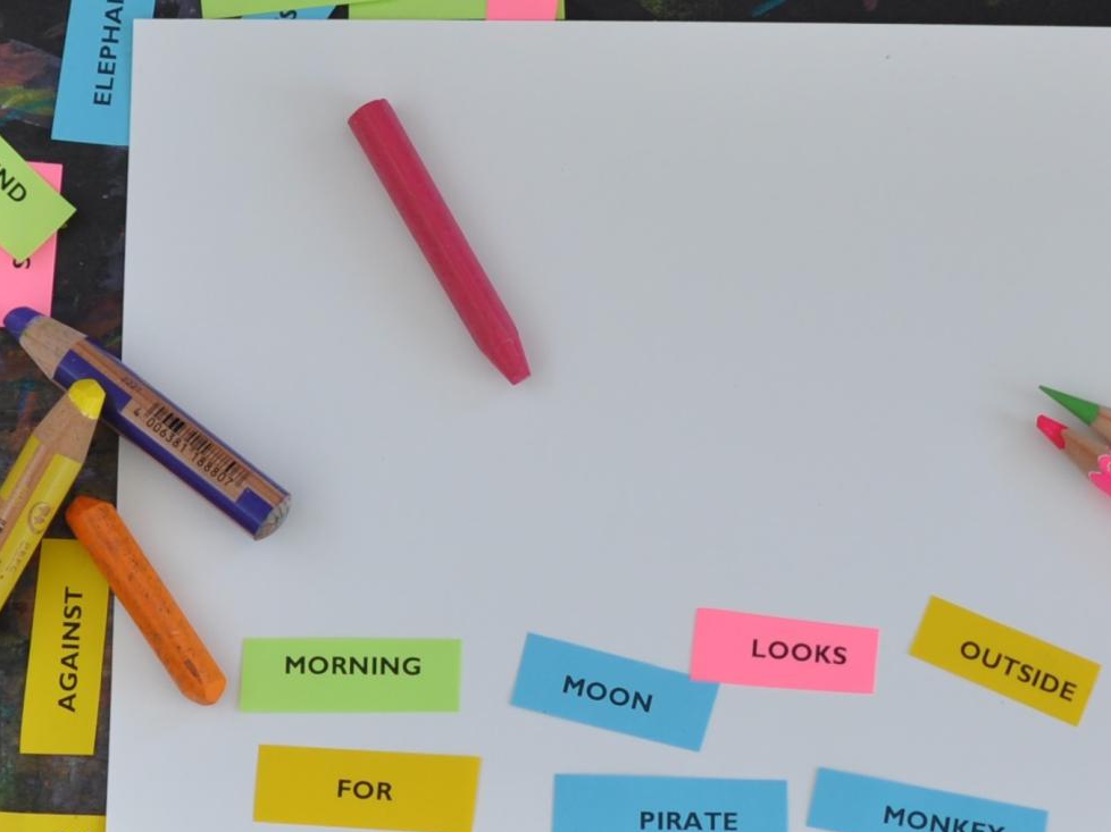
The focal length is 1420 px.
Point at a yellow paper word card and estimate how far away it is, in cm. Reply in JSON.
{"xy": [366, 789], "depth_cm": 37.3}
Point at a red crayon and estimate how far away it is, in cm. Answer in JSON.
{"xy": [440, 236], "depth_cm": 37.1}
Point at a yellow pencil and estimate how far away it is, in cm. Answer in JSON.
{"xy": [9, 534], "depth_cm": 36.4}
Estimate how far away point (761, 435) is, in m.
0.378
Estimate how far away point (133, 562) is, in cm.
36.8
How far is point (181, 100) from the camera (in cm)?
38.6
